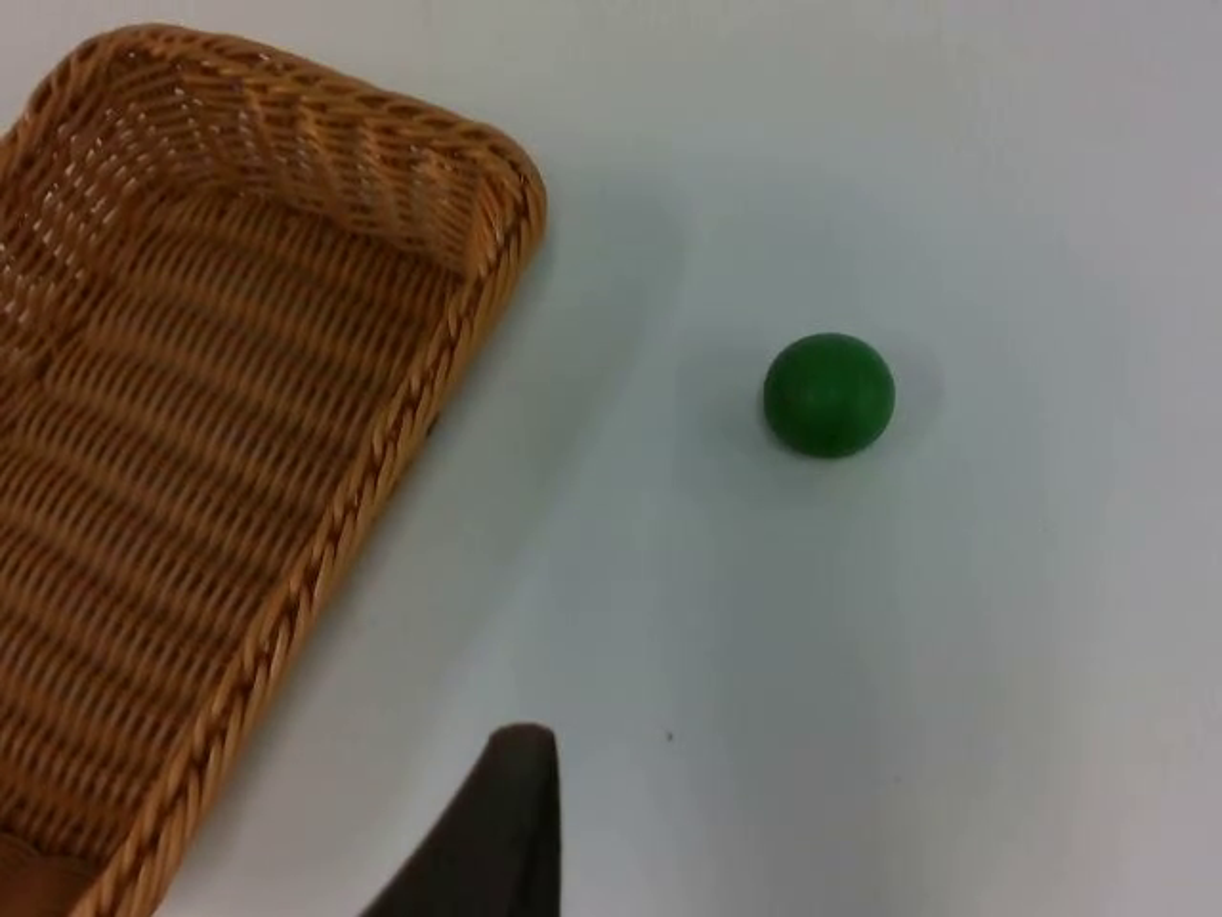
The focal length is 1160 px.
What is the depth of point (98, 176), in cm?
43.5
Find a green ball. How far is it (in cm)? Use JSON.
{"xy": [829, 398], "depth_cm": 38.2}
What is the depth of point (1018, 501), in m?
0.401
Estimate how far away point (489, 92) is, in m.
0.474
